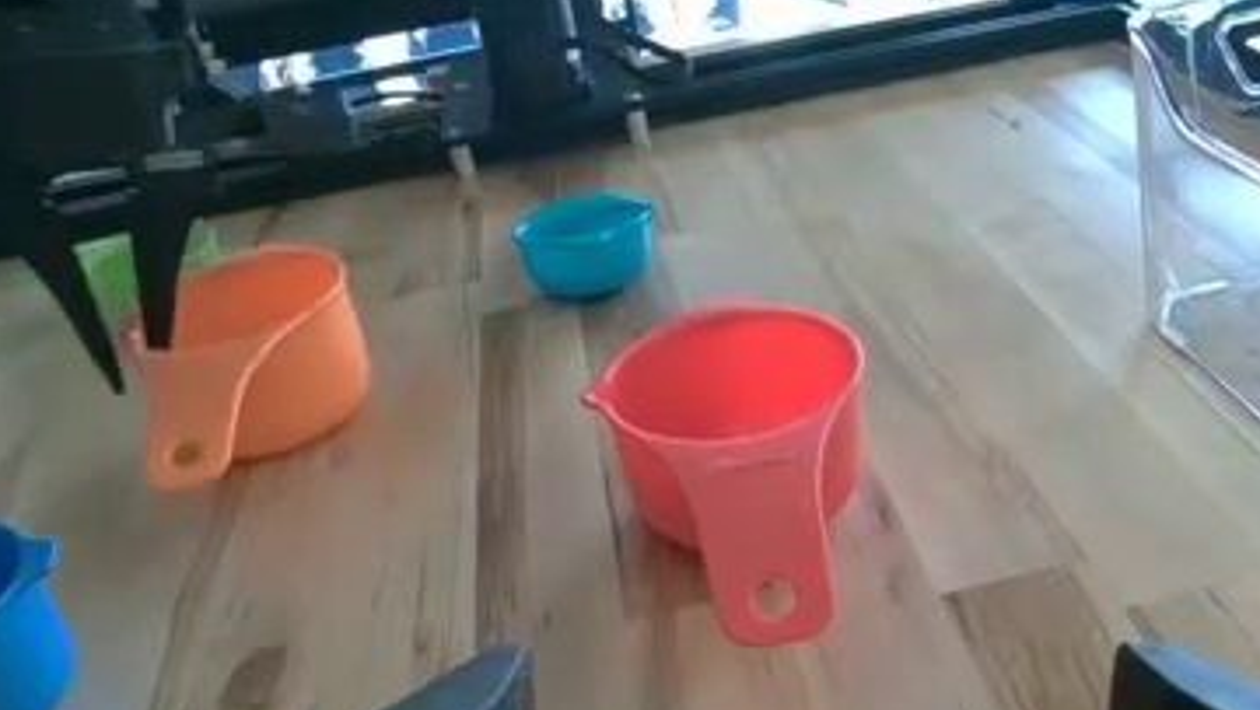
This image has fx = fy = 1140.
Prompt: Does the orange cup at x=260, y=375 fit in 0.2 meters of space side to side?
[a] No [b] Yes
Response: [b]

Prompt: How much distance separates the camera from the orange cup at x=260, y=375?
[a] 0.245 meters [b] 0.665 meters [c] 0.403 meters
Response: [c]

